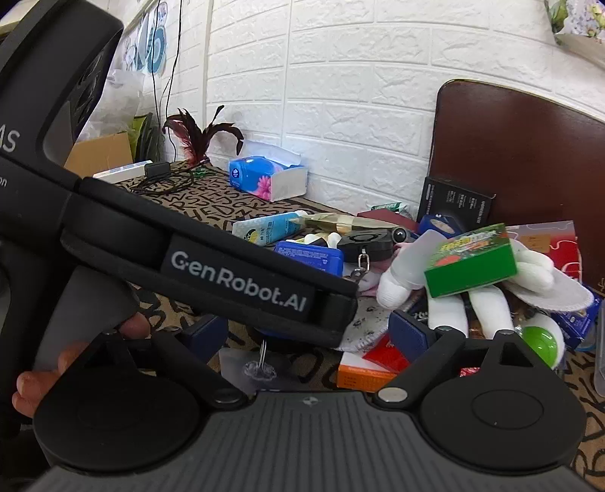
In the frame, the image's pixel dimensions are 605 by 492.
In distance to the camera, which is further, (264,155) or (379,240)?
(264,155)

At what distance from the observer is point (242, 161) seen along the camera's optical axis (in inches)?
21.64

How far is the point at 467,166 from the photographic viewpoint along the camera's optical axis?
0.35 metres

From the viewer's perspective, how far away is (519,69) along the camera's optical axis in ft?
0.83

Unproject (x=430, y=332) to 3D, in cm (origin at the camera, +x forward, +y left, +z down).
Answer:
(10.0, -4.6, 3.3)

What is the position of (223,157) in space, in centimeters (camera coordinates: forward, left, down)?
(70.9, 23.3, -24.1)

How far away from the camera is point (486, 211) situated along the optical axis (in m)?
0.32

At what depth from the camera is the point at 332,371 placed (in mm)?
198

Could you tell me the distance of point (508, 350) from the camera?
75 mm

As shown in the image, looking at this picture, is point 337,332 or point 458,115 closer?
point 337,332

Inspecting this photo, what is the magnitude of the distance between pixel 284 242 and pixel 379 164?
309 mm

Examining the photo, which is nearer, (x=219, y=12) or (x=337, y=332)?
(x=337, y=332)

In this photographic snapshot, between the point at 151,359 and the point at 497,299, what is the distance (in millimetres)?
180

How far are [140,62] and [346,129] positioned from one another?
1.22m

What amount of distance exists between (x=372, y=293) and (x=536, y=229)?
21.8 cm

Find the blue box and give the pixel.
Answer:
(310, 257)

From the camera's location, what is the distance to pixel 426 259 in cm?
20.0

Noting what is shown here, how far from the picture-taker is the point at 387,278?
191 millimetres
